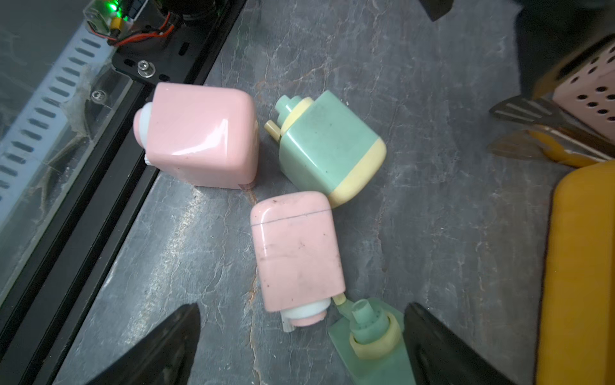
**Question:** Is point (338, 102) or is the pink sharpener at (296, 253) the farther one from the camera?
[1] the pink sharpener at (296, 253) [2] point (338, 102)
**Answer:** 2

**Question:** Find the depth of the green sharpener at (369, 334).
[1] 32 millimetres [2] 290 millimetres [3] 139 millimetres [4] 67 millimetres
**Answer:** 3

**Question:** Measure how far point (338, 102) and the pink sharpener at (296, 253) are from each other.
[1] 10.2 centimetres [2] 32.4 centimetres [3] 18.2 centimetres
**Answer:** 1

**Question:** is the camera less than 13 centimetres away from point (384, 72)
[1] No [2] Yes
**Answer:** 1

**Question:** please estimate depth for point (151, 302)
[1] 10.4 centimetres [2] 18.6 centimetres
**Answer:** 2

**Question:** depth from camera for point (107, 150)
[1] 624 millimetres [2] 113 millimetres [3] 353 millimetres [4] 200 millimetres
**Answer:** 4

